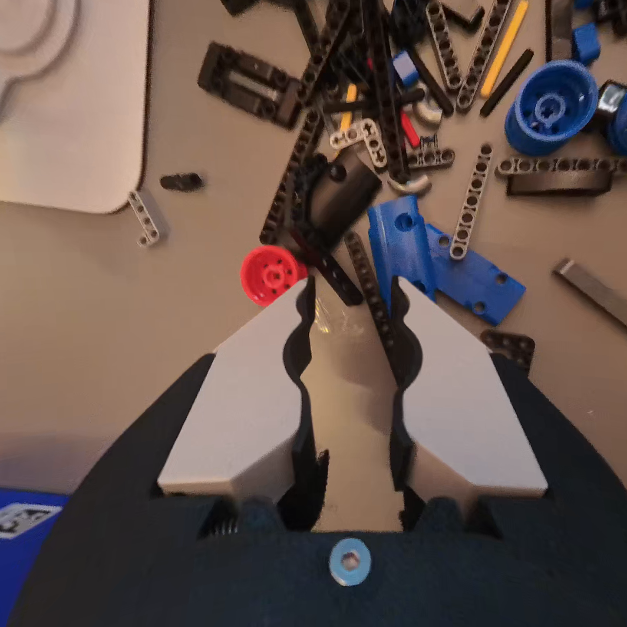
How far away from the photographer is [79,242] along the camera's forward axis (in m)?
0.239

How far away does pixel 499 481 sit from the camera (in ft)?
0.193

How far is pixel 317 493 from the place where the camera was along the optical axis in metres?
0.204

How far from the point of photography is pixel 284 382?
3.35 inches

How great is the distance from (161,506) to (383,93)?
0.174 meters

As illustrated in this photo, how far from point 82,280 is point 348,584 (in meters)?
0.250

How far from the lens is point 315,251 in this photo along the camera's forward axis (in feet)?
0.566

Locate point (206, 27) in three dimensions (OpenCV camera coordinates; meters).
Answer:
(-0.055, -0.153, 0.198)

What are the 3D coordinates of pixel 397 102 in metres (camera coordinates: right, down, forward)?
(0.040, -0.097, 0.159)

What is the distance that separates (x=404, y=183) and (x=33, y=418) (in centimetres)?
29.0

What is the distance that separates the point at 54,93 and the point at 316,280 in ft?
0.631

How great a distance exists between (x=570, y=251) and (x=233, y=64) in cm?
19.2

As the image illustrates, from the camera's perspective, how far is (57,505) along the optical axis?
0.249 meters

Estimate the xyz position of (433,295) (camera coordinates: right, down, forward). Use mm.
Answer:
(60, -9, 165)

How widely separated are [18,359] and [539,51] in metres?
0.356

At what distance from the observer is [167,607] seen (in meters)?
0.047

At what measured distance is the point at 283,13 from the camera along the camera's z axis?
0.602 feet

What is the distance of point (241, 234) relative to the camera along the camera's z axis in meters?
0.204
